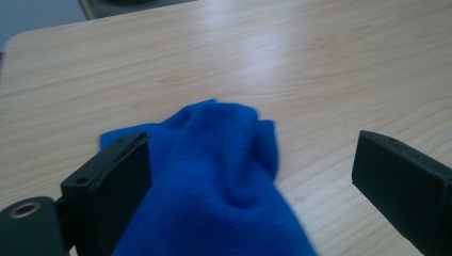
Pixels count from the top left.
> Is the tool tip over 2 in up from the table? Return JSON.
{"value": true}
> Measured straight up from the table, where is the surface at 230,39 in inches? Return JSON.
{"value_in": 0.0}
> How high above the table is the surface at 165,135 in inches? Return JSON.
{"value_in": 0.8}
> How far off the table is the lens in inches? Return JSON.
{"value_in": 6.7}
